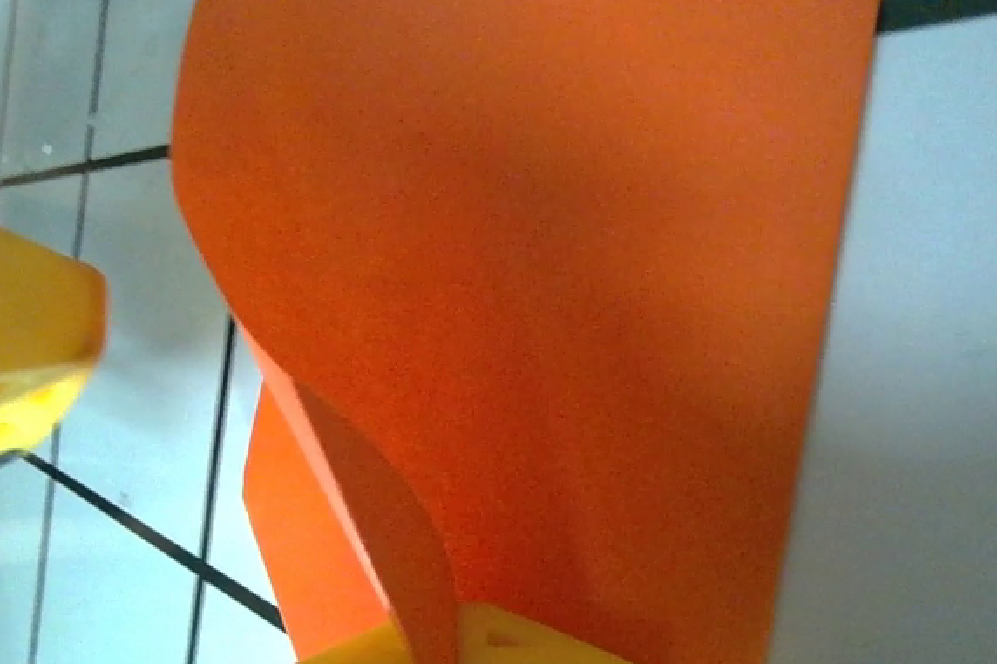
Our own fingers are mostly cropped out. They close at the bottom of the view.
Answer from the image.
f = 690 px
Is the gripper's aim off the paper near (579, 279) by no more than 3 cm?
=> no
Still short of the paper near (579, 279) after the jaws advance 1 cm straight ahead?
=> yes
